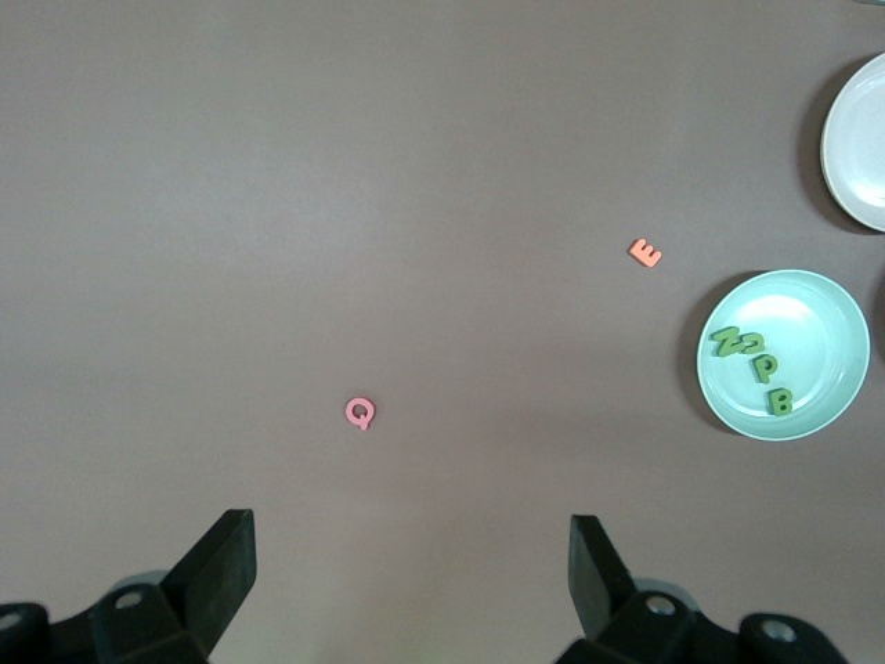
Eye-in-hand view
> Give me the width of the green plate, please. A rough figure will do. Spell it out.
Twenty centimetres.
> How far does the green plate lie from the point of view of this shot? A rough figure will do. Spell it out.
Sixty-two centimetres.
